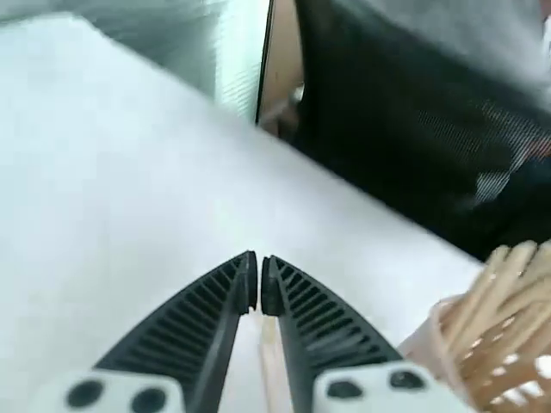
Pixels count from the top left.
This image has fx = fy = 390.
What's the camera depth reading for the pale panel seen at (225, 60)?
Approximately 99.2 centimeters.
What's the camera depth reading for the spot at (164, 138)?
Approximately 44.6 centimeters.
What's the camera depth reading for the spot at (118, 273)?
Approximately 32.9 centimeters.
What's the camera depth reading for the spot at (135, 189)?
Approximately 39.1 centimeters.
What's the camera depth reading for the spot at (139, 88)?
Approximately 49.8 centimeters.
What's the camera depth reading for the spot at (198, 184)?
Approximately 41.0 centimeters.
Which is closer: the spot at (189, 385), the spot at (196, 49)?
The spot at (189, 385).
